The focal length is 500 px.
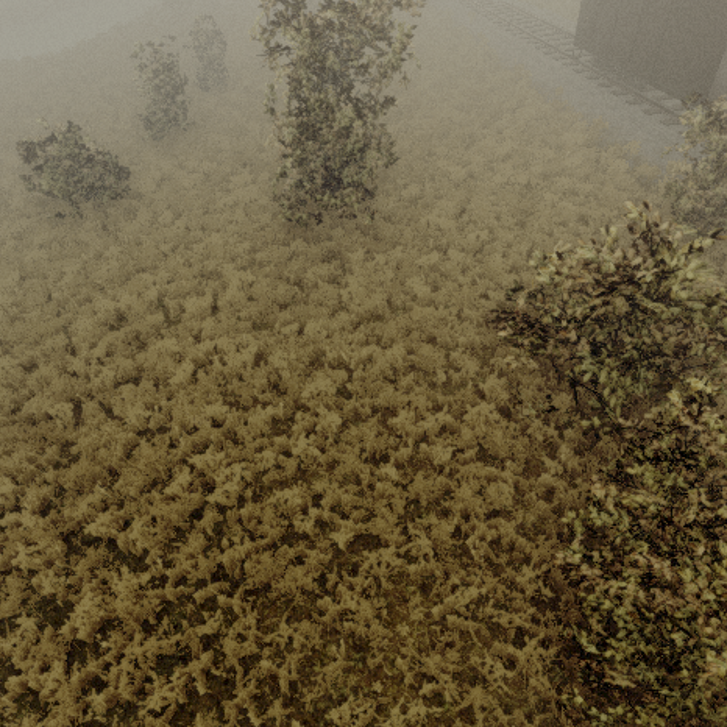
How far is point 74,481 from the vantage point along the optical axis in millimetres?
8749

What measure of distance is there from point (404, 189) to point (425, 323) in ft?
22.4

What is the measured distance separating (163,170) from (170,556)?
15.3m

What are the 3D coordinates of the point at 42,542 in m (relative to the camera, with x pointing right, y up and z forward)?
(-5.19, -2.87, 7.84)

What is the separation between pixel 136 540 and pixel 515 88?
22.1m

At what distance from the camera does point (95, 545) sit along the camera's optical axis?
7839 mm

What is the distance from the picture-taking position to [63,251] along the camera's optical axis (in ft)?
47.4

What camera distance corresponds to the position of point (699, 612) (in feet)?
15.4

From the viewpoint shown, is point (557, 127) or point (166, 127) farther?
point (166, 127)

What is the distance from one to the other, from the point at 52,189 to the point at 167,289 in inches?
273

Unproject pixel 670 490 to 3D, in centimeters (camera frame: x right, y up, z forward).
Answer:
(336, -138, 601)

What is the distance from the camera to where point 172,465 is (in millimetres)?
9119

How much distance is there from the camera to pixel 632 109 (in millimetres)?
17573

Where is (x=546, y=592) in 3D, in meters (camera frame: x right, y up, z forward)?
(2.40, -3.02, 7.18)

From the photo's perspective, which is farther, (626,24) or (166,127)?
(166,127)

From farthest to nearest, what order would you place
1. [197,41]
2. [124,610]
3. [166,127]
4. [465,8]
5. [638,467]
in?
[465,8] → [197,41] → [166,127] → [124,610] → [638,467]

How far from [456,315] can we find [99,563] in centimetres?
861

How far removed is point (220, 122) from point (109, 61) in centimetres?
1736

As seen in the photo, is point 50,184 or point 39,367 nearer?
point 39,367

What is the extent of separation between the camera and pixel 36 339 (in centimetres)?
1145

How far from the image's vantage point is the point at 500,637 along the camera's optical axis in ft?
23.4

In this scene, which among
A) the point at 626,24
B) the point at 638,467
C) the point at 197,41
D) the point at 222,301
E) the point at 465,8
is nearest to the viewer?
the point at 638,467
